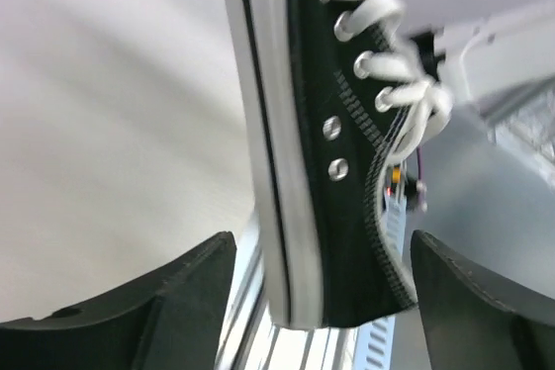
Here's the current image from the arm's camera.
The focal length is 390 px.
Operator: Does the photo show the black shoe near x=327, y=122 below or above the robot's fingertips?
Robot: above
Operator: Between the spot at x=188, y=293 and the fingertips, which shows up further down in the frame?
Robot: the spot at x=188, y=293
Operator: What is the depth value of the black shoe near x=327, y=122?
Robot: around 6.1 inches
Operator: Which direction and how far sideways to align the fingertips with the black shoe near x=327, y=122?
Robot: right: 0.1 inches
